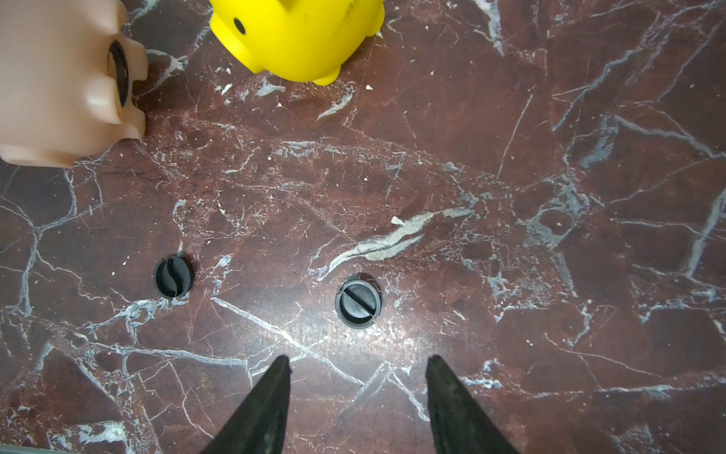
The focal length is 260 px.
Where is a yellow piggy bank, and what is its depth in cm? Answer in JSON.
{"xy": [296, 38], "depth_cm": 14.0}
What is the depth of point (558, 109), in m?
0.183
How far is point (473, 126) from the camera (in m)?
0.191
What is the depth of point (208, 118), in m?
0.224
